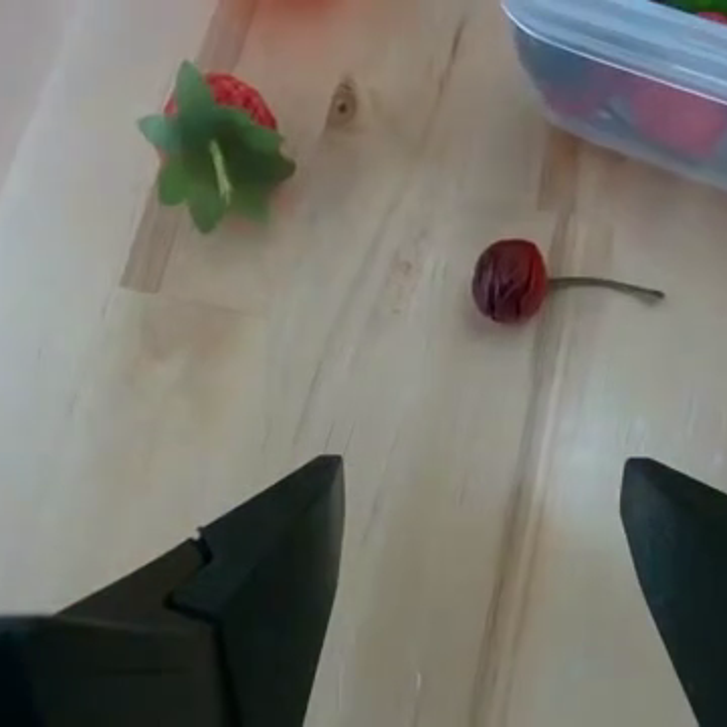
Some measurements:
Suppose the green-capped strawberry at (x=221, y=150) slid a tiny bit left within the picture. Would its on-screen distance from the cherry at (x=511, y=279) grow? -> Yes
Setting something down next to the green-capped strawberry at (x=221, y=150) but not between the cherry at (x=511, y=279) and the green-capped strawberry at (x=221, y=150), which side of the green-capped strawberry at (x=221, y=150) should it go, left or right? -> Left
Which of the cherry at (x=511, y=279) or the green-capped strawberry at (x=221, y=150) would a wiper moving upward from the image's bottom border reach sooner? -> The cherry
